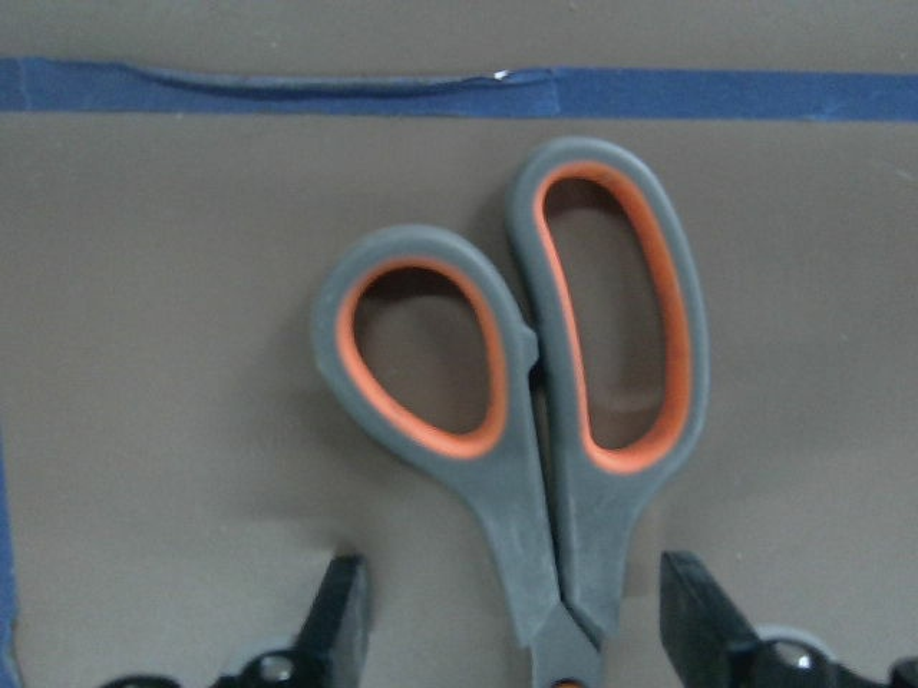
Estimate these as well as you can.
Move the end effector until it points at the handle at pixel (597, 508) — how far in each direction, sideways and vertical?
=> right 1.7cm; up 2.5cm
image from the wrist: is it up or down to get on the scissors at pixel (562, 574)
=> up
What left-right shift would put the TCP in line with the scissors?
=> right 1.0cm
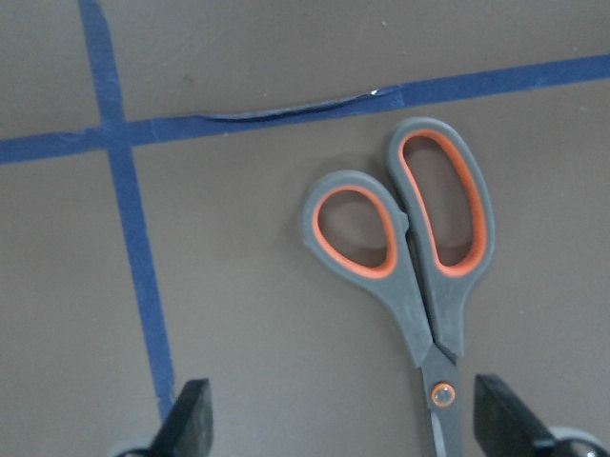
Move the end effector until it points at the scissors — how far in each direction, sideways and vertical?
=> right 3.8cm; up 2.8cm
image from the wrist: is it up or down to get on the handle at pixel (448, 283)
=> up
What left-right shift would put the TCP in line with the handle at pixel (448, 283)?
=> right 4.8cm
